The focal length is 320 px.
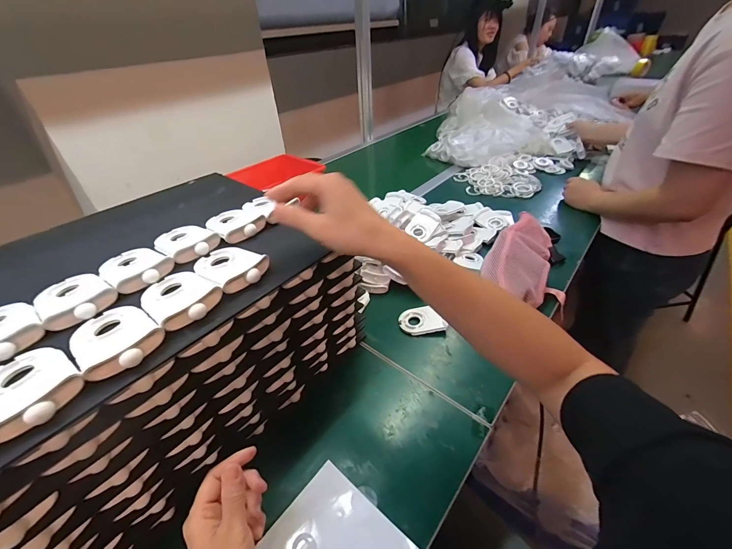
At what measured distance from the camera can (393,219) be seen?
71.8 centimetres

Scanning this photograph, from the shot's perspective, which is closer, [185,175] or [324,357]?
[324,357]

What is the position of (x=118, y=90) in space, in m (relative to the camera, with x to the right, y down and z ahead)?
(-0.767, -0.569, 0.990)

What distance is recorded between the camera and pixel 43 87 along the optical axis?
2.729 ft

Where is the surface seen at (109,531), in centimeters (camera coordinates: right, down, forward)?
(-24.9, 24.8, 30.9)

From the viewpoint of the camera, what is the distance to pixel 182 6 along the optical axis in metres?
1.045

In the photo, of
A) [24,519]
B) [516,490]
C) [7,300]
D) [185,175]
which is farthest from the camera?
[185,175]

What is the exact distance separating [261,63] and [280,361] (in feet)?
4.196

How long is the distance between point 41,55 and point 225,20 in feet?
1.799

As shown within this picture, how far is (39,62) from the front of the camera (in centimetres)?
94.3

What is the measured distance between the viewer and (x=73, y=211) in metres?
1.403

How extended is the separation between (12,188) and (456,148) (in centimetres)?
171.6

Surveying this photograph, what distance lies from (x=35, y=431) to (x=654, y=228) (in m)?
0.966

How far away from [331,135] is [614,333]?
201.8 centimetres

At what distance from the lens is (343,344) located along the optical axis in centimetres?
50.4

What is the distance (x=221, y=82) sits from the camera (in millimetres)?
1186

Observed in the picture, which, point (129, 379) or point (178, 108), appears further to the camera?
point (178, 108)

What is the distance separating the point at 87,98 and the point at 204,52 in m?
0.426

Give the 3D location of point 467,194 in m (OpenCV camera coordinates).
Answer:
(0.308, -0.241, 0.966)

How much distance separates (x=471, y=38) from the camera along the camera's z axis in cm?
180.2

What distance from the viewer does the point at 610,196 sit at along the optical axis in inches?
28.83

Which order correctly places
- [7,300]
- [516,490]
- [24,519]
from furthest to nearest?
[516,490] > [7,300] > [24,519]

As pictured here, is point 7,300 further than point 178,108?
No
